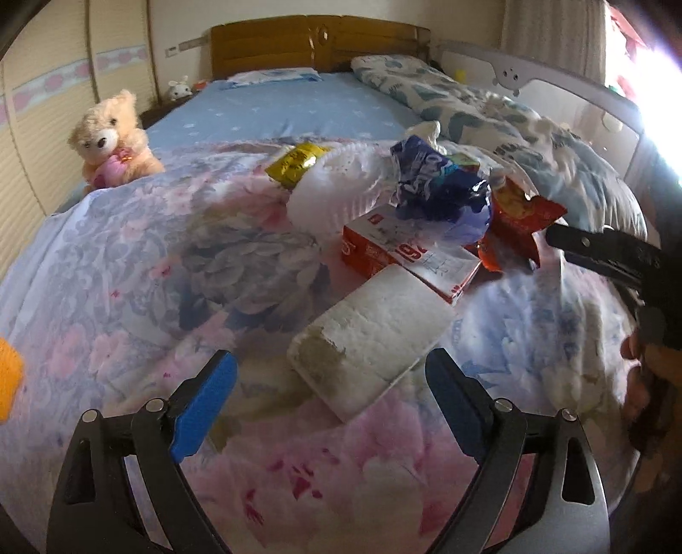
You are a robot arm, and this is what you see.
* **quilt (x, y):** (128, 264)
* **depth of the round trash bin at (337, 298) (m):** Round trash bin not found.
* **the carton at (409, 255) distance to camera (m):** 0.155
